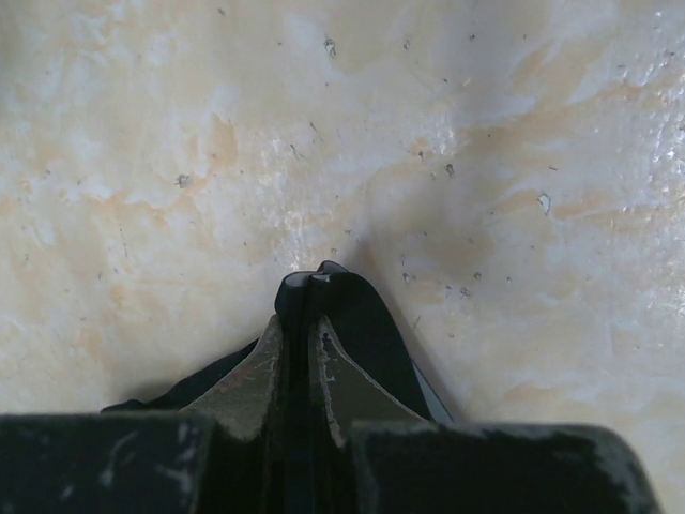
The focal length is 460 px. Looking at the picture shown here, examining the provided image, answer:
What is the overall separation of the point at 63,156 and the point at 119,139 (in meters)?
0.041

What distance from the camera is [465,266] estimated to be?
161 mm

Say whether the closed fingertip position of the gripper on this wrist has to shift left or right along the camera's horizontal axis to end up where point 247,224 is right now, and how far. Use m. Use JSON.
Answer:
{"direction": "left", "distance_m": 0.027}

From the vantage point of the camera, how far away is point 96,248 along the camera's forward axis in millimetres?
232

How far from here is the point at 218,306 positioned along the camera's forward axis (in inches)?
8.35

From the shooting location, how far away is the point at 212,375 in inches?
8.92

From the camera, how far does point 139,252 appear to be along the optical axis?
0.220 metres

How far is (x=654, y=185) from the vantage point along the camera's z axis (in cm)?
13.2

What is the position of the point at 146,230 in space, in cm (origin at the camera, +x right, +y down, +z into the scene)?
(-9.3, -1.2, 21.4)

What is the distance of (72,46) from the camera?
193 millimetres

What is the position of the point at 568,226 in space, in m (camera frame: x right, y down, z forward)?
(0.068, -0.009, 0.144)

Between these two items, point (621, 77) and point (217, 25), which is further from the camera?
point (217, 25)

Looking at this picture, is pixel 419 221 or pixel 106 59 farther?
pixel 106 59

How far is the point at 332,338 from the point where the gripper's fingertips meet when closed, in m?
0.031

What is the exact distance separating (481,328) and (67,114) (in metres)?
0.204

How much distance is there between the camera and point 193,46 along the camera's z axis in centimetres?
17.1

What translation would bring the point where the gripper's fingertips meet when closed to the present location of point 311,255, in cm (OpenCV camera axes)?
(0.0, -2.2, 3.4)

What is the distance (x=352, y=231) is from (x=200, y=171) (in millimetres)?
70

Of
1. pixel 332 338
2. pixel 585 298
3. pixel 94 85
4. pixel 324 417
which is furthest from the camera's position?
pixel 94 85

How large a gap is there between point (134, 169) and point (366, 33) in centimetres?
12.0

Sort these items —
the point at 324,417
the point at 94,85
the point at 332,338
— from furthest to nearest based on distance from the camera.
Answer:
the point at 94,85 → the point at 332,338 → the point at 324,417

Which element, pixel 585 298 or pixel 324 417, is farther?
pixel 585 298

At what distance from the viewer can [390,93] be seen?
150 mm

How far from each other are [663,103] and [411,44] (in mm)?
70

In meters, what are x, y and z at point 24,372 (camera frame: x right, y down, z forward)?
(-0.221, 0.080, 0.306)

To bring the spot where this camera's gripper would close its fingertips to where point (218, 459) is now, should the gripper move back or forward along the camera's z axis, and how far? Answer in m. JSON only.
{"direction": "back", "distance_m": 0.111}

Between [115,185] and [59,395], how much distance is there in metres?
0.175
